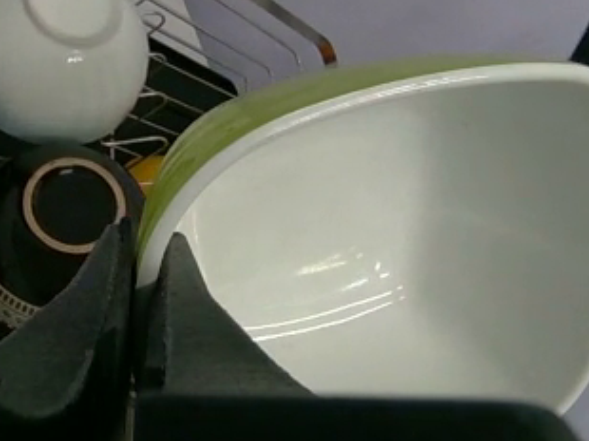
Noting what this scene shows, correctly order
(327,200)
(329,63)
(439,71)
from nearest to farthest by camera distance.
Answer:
(439,71) < (327,200) < (329,63)

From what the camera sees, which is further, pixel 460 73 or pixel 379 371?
pixel 379 371

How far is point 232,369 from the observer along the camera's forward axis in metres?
0.08

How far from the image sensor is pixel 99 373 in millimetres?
78

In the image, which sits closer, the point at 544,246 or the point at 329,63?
the point at 544,246

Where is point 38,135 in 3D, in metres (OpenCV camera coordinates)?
(-0.145, -0.048, 0.406)

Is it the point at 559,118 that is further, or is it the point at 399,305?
the point at 399,305

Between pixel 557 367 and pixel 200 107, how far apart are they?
50.6 cm

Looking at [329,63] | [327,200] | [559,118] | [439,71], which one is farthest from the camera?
[329,63]

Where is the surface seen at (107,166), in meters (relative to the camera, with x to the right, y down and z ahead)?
(-0.100, -0.029, 0.390)

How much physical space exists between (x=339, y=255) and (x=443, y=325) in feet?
0.10

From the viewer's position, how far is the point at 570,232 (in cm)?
18.0

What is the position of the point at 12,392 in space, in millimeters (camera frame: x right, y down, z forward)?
(-27, 16, 69)

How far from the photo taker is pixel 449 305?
0.20 m

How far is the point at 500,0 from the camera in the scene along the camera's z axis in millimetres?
685

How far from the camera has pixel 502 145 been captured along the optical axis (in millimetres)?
171

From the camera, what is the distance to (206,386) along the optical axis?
0.07m

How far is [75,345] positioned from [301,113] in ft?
0.18

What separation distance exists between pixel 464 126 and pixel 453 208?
25 millimetres

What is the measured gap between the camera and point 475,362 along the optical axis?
0.637 ft

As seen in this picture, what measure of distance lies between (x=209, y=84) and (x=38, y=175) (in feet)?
1.06

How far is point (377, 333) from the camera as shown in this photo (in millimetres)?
194

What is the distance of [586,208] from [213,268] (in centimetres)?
8.4
